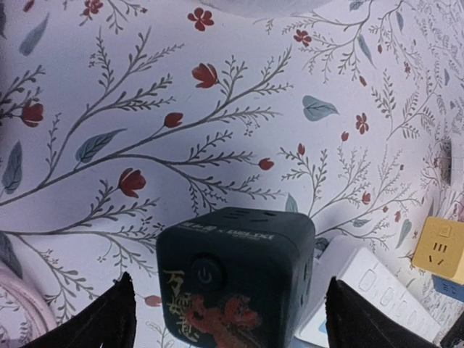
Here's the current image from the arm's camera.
Is the yellow cube within a radius of 120 millimeters around the gripper fingertips?
(A) No
(B) Yes
A
Is the white power strip at 345,260 within a radius of 40 millimeters around the gripper fingertips?
(A) No
(B) Yes
A
